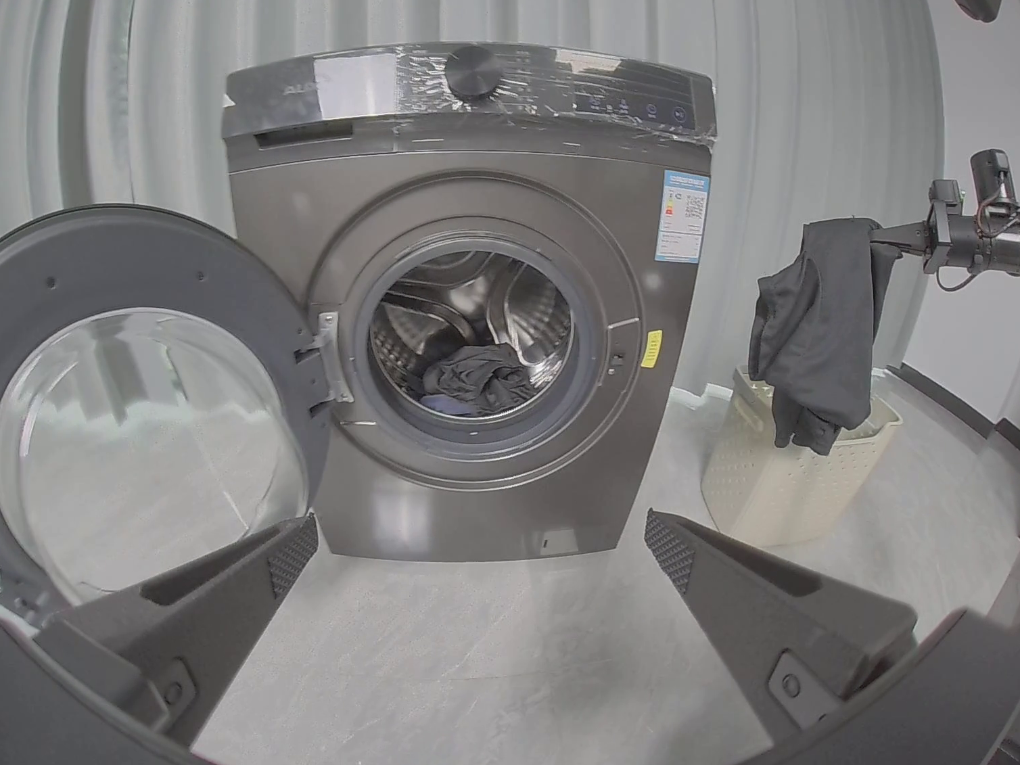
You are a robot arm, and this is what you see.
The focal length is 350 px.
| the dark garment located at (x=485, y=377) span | 0.193 m |
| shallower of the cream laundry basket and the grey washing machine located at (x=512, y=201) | the grey washing machine |
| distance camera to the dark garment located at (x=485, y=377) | 0.614 m |
